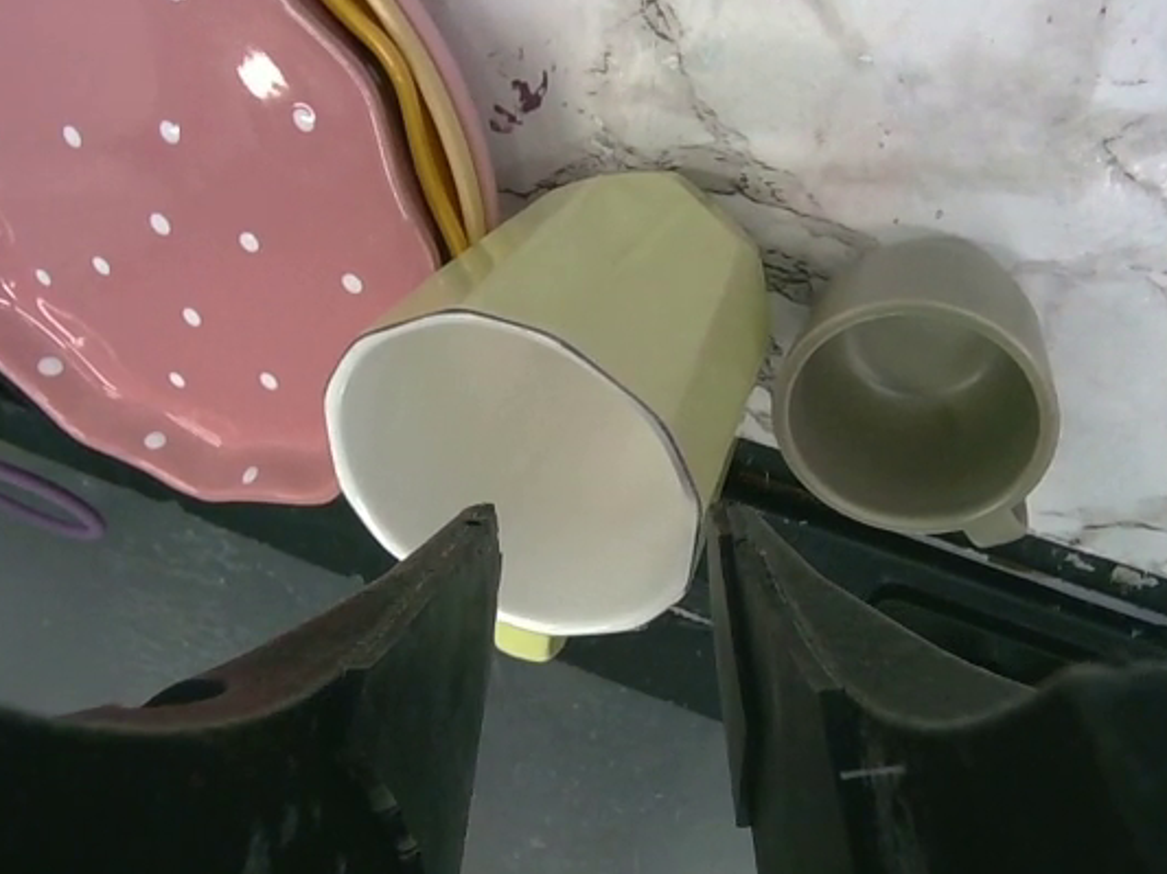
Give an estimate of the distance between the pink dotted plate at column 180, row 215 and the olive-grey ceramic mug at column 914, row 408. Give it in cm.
22.3 cm or so.
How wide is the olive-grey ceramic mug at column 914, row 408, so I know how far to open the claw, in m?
Best guess: 0.063 m.
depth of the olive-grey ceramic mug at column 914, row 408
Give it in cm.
Depth: 25.1 cm.
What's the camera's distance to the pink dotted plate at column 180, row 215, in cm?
Approximately 25.0 cm.
